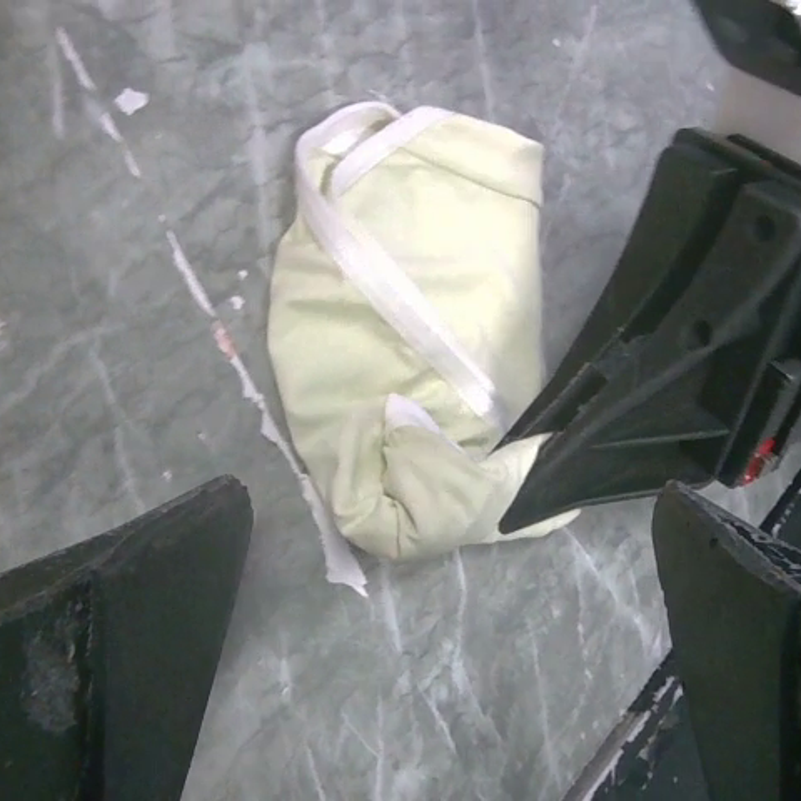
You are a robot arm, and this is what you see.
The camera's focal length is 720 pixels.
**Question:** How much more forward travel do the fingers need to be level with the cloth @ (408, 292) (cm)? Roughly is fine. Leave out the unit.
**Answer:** 9

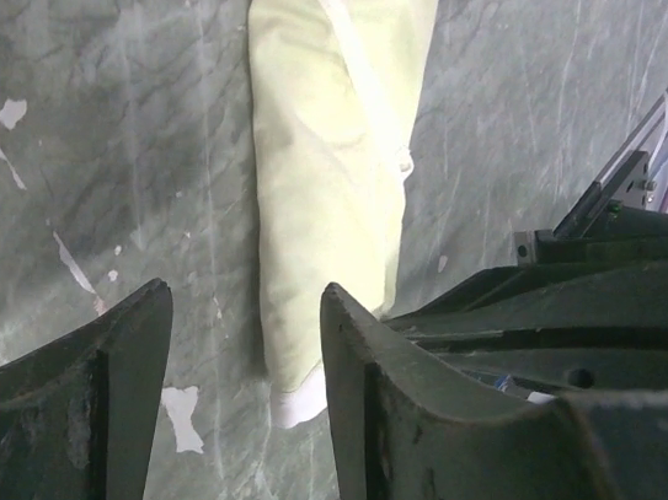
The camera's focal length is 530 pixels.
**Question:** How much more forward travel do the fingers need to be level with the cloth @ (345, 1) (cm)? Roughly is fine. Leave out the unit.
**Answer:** 11

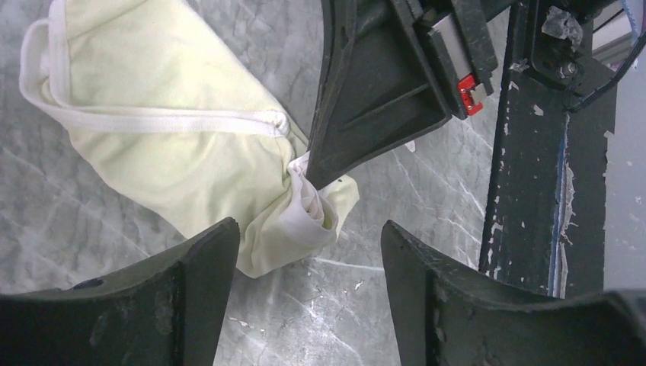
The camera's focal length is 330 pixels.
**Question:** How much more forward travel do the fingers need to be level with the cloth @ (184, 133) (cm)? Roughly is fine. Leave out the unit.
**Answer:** 5

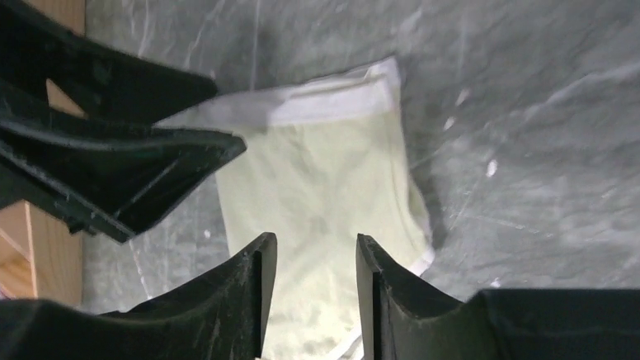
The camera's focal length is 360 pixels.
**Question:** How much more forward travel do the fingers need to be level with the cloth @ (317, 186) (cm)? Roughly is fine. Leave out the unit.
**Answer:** 7

